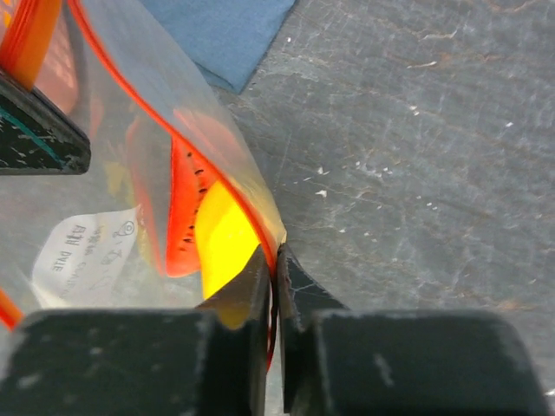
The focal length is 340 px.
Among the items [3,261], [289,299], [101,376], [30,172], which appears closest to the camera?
[101,376]

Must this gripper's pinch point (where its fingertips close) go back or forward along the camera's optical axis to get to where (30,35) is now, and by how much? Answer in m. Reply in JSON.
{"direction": "back", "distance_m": 0.043}

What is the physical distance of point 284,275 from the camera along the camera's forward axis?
0.106 metres

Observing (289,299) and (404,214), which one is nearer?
(289,299)

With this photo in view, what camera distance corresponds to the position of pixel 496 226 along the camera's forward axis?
36.6cm

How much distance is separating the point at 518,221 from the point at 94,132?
474 mm

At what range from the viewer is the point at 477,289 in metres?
0.358

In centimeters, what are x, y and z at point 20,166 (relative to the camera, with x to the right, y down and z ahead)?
(-9.1, -1.5, 11.9)

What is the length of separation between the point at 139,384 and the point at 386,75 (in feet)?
1.364

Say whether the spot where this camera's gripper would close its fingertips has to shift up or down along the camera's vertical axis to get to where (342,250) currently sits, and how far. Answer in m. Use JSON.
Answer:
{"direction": "down", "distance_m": 0.028}

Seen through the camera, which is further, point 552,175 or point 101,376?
point 552,175

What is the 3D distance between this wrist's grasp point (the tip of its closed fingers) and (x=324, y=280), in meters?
0.224

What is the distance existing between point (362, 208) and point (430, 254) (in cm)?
8.8

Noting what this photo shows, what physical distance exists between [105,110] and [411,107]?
0.341 metres

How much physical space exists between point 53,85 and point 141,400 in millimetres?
439

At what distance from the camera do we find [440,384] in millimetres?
30

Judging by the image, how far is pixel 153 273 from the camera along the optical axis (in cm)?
35.9

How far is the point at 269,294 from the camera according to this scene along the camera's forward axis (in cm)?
9.7

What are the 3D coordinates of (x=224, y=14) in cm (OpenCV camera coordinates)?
(-6.1, -22.3, 38.3)

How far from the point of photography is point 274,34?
15.11 inches

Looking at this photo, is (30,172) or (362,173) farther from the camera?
(362,173)

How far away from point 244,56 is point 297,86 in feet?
0.217

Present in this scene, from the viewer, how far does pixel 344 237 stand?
0.364 m

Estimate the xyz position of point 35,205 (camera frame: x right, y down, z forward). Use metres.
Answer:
(-0.266, -0.004, 0.367)

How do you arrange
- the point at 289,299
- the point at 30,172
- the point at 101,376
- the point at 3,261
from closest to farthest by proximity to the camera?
1. the point at 101,376
2. the point at 289,299
3. the point at 30,172
4. the point at 3,261

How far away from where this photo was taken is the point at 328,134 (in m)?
0.377

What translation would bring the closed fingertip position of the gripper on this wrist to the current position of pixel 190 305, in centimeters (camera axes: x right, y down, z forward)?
(-9.0, 8.5, 20.6)
